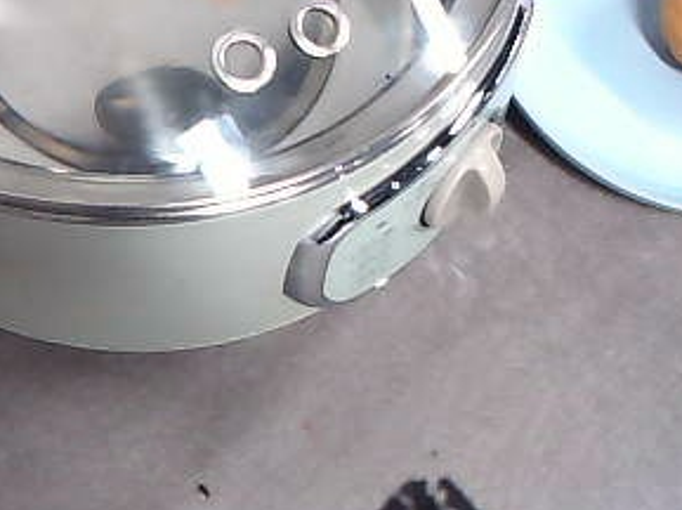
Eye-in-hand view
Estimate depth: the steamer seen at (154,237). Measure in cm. 28.4 cm
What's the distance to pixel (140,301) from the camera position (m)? 0.324 m
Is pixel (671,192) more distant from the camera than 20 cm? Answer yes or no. yes
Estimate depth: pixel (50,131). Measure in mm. 380 mm
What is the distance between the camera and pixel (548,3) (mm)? 465 mm
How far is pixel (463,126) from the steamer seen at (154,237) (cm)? 9.5 cm
